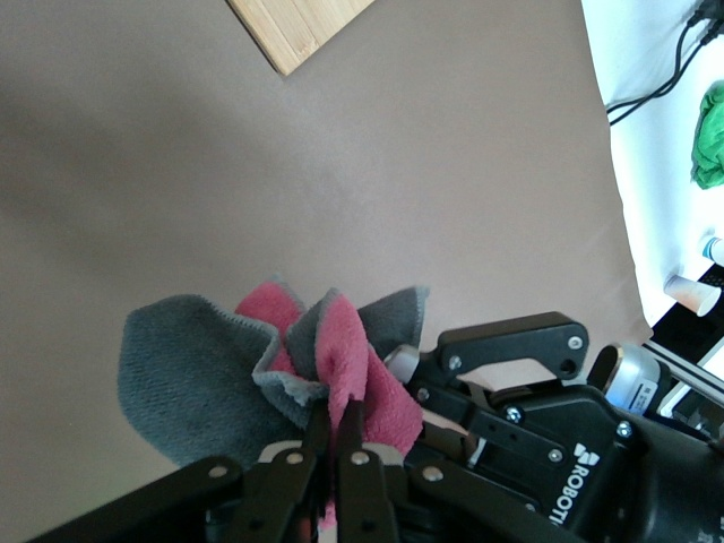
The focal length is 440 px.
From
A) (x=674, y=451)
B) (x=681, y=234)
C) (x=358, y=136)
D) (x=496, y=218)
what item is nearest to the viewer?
(x=674, y=451)

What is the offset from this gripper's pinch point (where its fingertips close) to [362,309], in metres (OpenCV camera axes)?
(0.009, -0.047, 0.040)

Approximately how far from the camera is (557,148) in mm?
625

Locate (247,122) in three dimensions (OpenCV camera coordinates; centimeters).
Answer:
(-10.8, -14.1, 40.1)

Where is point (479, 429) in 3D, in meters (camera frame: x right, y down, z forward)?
(0.049, 0.066, 0.189)

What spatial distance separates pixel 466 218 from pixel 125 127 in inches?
16.38

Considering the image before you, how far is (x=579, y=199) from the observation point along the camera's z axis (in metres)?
0.71

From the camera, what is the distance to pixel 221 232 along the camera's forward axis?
436 millimetres

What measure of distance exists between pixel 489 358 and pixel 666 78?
0.72 metres

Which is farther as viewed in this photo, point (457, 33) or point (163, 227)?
point (457, 33)

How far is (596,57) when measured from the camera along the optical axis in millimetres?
580

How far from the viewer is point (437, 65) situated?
469 mm

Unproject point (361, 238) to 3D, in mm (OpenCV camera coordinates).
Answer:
(-5, -46, 524)

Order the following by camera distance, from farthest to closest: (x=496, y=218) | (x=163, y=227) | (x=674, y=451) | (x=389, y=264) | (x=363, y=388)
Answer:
1. (x=496, y=218)
2. (x=389, y=264)
3. (x=163, y=227)
4. (x=674, y=451)
5. (x=363, y=388)

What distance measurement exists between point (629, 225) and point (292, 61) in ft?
2.36

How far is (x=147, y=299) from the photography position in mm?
429

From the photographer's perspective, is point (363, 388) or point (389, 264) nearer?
point (363, 388)

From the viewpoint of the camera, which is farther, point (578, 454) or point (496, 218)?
point (496, 218)

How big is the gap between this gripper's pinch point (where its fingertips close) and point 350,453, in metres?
0.04

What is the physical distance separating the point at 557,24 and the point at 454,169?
0.21m

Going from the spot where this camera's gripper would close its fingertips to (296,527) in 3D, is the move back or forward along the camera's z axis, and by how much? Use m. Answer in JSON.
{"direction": "back", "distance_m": 0.066}

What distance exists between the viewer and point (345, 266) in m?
0.53

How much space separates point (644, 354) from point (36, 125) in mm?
436

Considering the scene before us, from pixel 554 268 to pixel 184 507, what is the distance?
0.77 meters

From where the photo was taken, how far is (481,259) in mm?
655

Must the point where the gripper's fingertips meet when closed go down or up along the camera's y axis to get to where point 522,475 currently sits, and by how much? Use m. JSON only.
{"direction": "down", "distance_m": 0.026}

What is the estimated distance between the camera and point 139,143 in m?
0.37
